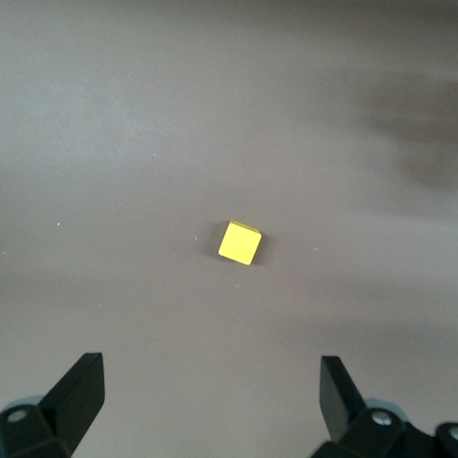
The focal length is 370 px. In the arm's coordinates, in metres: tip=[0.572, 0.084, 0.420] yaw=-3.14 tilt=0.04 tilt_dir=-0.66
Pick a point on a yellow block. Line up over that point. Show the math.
Yellow block: at (240, 240)
Where the gripper would land: (238, 247)
Error right in the picture ≈ 0.004 m
Error up in the picture ≈ 0.010 m
Picture right, in the arm's axes = (cos(yaw), sin(yaw)) = (cos(-3.14), sin(-3.14)) = (-1.000, -0.002)
Picture up, in the arm's axes = (-sin(yaw), cos(yaw)) = (0.002, -1.000)
Move = error right × picture right + error up × picture up = 0.004 × (-1.000, -0.002) + 0.010 × (0.002, -1.000) = (-0.004, -0.010) m
New position = tip + move = (0.572, 0.084) + (-0.004, -0.010) = (0.568, 0.074) m
Distance to move = √((-0.004)² + (-0.010)²) = 0.011 m
Already lined up (within 0.02 m)? 0.011 < 0.02, so yes
